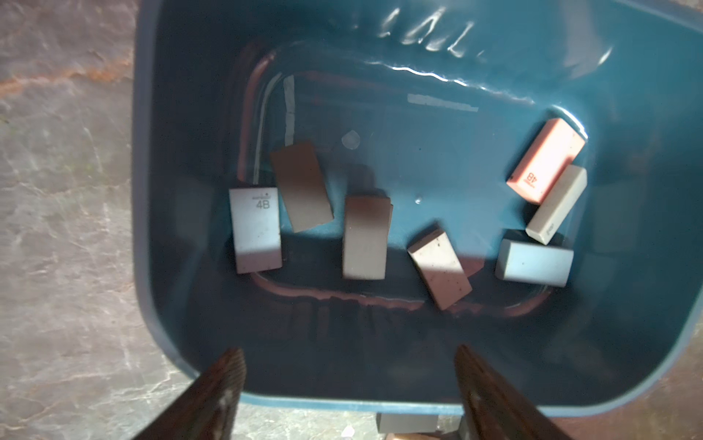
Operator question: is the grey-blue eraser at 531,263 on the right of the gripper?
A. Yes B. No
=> A
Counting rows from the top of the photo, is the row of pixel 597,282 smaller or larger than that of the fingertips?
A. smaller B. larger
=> A
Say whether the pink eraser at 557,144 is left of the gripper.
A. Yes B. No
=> B
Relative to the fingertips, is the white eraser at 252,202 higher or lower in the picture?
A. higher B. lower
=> A
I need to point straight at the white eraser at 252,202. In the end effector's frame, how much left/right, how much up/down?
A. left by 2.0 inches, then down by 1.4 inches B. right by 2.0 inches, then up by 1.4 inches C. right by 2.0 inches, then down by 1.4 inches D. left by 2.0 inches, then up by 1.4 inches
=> D
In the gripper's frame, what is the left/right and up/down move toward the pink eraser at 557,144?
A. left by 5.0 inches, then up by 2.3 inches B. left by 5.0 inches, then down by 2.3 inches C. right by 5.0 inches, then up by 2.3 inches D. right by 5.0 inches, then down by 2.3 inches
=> C
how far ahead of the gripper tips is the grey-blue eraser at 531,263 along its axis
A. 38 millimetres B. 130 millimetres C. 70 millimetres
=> C
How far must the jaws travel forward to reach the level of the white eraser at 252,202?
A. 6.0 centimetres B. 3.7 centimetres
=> A
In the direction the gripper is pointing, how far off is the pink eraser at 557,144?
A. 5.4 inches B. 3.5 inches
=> B
